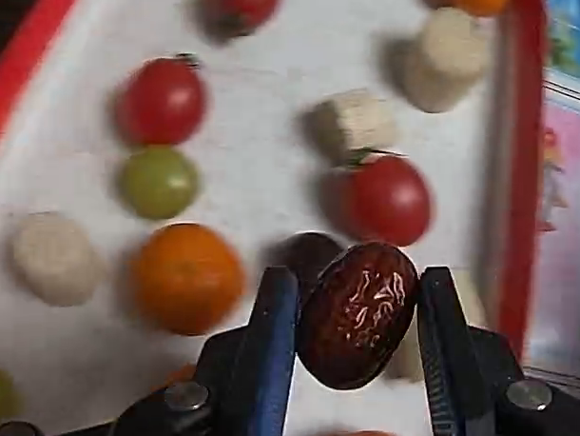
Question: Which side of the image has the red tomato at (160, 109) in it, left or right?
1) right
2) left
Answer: 2) left

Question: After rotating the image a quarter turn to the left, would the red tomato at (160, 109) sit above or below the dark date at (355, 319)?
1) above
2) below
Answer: 2) below

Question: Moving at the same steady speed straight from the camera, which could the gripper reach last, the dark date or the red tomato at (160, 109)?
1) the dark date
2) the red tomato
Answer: 2) the red tomato

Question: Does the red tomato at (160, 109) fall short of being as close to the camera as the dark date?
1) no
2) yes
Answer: 2) yes

